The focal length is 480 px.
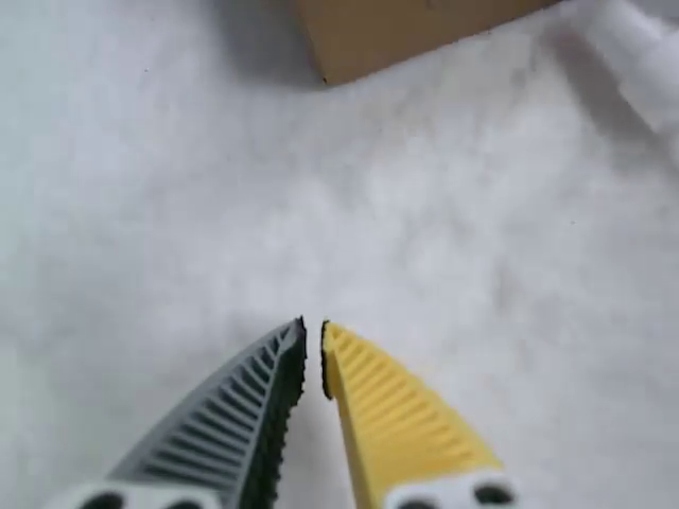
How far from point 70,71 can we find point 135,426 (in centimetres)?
15.1

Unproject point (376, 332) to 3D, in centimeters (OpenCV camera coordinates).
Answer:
(1.1, 2.4, 15.2)

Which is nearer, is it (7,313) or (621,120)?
(621,120)

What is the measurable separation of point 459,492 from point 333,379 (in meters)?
0.047

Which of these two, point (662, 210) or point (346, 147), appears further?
point (346, 147)

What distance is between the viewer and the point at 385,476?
82 mm

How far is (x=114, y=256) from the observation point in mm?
178

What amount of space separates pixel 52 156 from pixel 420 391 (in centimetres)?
17.8

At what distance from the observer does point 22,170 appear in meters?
0.197

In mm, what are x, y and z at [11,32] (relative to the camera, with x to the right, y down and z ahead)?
(-152, -104, 220)

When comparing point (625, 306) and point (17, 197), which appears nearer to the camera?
point (625, 306)

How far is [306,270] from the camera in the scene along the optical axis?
0.162 meters

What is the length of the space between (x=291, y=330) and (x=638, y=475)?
102mm

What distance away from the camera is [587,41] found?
0.162 m

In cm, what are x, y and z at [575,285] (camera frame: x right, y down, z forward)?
(7.0, 0.9, 14.4)

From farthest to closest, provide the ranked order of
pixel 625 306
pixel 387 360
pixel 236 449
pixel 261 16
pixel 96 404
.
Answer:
pixel 261 16 → pixel 96 404 → pixel 625 306 → pixel 387 360 → pixel 236 449

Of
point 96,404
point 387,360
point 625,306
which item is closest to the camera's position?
point 387,360

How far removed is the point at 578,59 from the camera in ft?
0.527

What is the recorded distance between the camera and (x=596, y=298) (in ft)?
0.465

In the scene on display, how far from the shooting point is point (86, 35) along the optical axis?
209mm

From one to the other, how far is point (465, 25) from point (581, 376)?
0.378 ft

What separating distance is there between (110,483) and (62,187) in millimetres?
151

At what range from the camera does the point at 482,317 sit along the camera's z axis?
14.7cm
